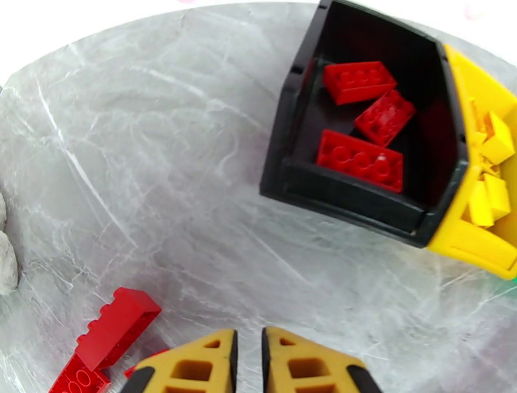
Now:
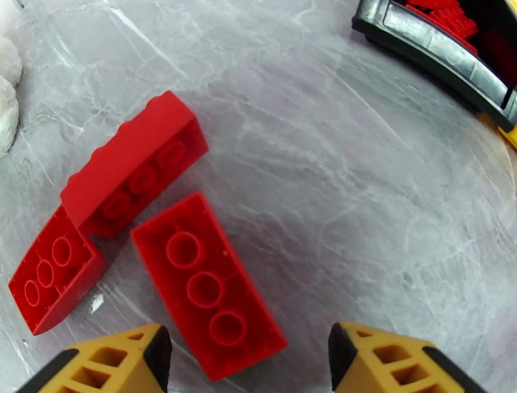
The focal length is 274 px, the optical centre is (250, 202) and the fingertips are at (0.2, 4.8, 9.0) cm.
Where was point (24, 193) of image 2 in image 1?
[39, 325]
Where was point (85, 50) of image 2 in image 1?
[55, 203]
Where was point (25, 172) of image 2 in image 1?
[36, 309]
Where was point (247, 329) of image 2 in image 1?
out of view
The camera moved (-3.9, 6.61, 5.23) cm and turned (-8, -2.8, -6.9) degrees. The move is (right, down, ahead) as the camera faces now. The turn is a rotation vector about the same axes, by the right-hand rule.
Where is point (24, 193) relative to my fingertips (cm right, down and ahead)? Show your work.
Same point in image 1: (39, 325)
Lens distortion: too large to triangulate
Depth by eye ≈ 12.5 cm
Right of the camera ≈ -14.4 cm
Down from the camera ≈ -0.6 cm
From the fingertips = (right, down, depth) − fingertips = (-14.4, -0.6, 12.5) − (0.2, 4.8, 9.0) = (-14.6, -5.4, 3.5) cm
Between the fingers? no
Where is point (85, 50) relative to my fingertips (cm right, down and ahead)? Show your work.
Same point in image 1: (55, 203)
Lens distortion: too large to triangulate
Depth by eye ≈ 14.8 cm
Right of the camera ≈ -12.3 cm
Down from the camera ≈ -11.4 cm
From the fingertips = (right, down, depth) − fingertips = (-12.3, -11.4, 14.8) − (0.2, 4.8, 9.0) = (-12.5, -16.2, 5.8) cm
Between the fingers? no
